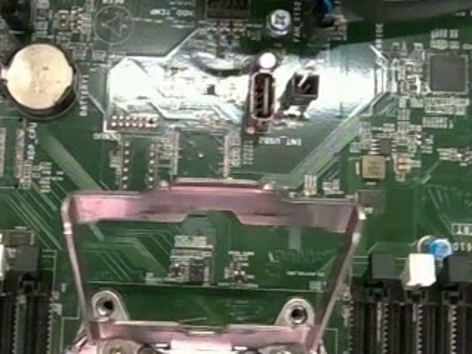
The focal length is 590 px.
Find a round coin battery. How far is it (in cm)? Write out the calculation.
Position in the image: (34, 77)
Edges: (16, 50), (59, 112)
Size in the image = √((59 - 16)² + (112 - 50)²) = 75 px
Physical size ≈ 2.2 cm
Depth = focal length · physical size / size in the image = 590 · 2.2 / 75 = 17.3 cm
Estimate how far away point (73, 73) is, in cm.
17.2
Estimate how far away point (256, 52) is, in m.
0.178
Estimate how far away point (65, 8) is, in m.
0.179
